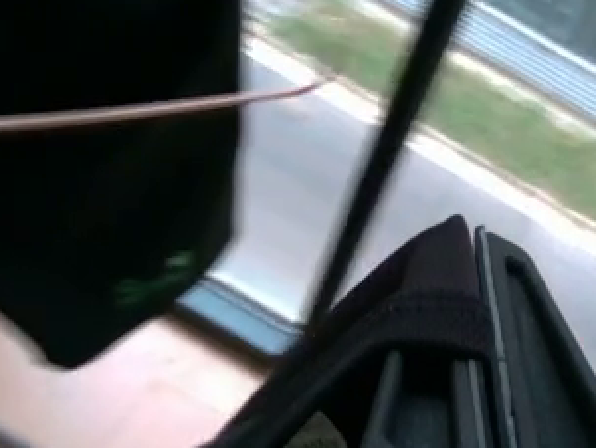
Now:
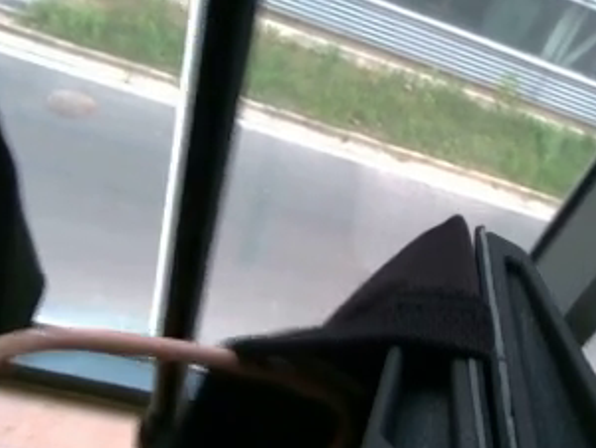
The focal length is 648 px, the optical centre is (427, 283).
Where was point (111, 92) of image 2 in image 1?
[334, 99]
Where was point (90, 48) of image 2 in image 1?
[322, 65]
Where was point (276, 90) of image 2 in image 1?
[473, 133]
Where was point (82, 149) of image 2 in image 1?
[297, 142]
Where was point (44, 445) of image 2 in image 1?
[195, 385]
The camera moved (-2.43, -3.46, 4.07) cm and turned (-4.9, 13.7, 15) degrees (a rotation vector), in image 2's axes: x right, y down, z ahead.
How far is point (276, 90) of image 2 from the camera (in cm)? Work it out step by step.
Match in image 1: (473, 133)
Lens distortion: small
With the camera's turn undone = (473, 133) rotated by (4.9, -13.7, -15) degrees = (268, 84)
Disparity in x = 268 − 276 = -8 px, too small to triangulate
Depth ≈ 100.0 cm
